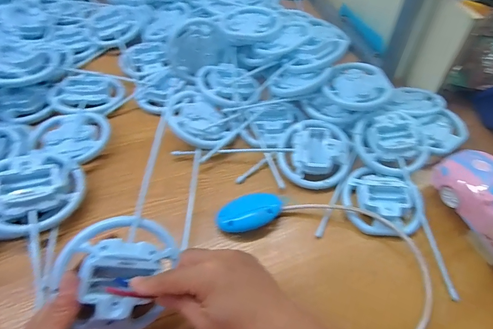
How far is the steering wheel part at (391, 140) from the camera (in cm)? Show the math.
Edge pixels: (353, 143), (427, 143)
Physical size ≈ 10.5 cm
Size in pixels = 427 - 353 = 74 px
Focal length ≈ 310 px
Depth = focal length · physical size / size in pixels = 310 · 10.5 / 74 = 44.0 cm
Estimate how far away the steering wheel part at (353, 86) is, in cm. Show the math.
Edge pixels: (322, 88), (393, 87)
Physical size ≈ 11.0 cm
Size in pixels = √((393 - 322)² + (88 - 87)²) = 71 px
Depth = focal length · physical size / size in pixels = 310 · 11.0 / 71 = 48.0 cm
